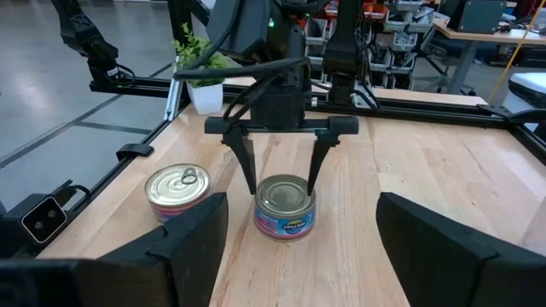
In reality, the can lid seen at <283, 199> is 8 centimeters wide.
